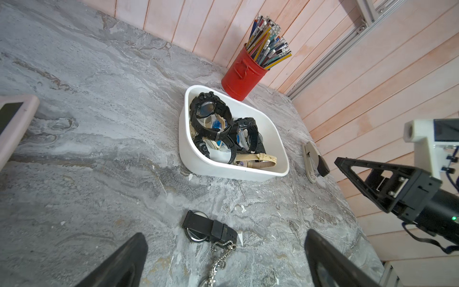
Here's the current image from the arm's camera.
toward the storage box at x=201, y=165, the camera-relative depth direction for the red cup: closer
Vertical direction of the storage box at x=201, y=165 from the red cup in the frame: down
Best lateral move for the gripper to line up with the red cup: right.
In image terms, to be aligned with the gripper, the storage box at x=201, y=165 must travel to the right.
